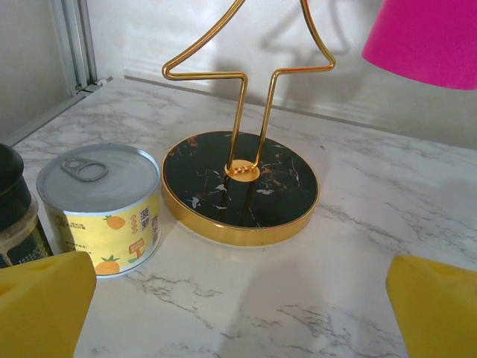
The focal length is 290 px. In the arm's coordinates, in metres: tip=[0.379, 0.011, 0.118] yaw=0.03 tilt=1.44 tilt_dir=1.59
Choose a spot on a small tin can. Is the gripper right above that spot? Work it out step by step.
Small tin can: at (101, 205)
Where the gripper would land: below the image
Gap right in the image ≈ -0.078 m
Gap up in the image ≈ 0.068 m
Image right, in the arm's axes = (cos(yaw), sin(yaw)) = (cos(0.03), sin(0.03)) = (1.000, 0.030)
Image up, in the arm's axes = (-sin(yaw), cos(yaw)) = (-0.030, 1.000)
Move = gap right × image right + gap up × image up = -0.078 × (1.000, 0.030) + 0.068 × (-0.030, 1.000) = (-0.080, 0.066) m
New position = tip + move = (0.379, 0.011) + (-0.080, 0.066) = (0.299, 0.077) m
Distance to move = √((-0.080)² + 0.066²) = 0.104 m
Lined up (within 0.02 m)? 0.104 ≥ 0.02, so no
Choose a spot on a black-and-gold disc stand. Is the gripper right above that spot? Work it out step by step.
Black-and-gold disc stand: at (241, 187)
Where the gripper would land: below the image
Gap right in the image ≈ 0.012 m
Gap up in the image ≈ 0.151 m
Image right, in the arm's axes = (cos(yaw), sin(yaw)) = (cos(0.03), sin(0.03)) = (1.000, 0.030)
Image up, in the arm's axes = (-sin(yaw), cos(yaw)) = (-0.030, 1.000)
Move = gap right × image right + gap up × image up = 0.012 × (1.000, 0.030) + 0.151 × (-0.030, 1.000) = (0.007, 0.151) m
New position = tip + move = (0.379, 0.011) + (0.007, 0.151) = (0.386, 0.162) m
Distance to move = √(0.007² + 0.151²) = 0.151 m
Lined up (within 0.02 m)? 0.151 ≥ 0.02, so no
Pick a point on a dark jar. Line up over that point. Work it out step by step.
Dark jar: at (14, 198)
Where the gripper would land: below the image
Gap right in the image ≈ -0.100 m
Gap up in the image ≈ 0.036 m
Image right, in the arm's axes = (cos(yaw), sin(yaw)) = (cos(0.03), sin(0.03)) = (1.000, 0.030)
Image up, in the arm's axes = (-sin(yaw), cos(yaw)) = (-0.030, 1.000)
Move = gap right × image right + gap up × image up = -0.100 × (1.000, 0.030) + 0.036 × (-0.030, 1.000) = (-0.101, 0.033) m
New position = tip + move = (0.379, 0.011) + (-0.101, 0.033) = (0.278, 0.044) m
Distance to move = √((-0.101)² + 0.033²) = 0.106 m
Already lined up (within 0.02 m)? 0.106 ≥ 0.02, so no
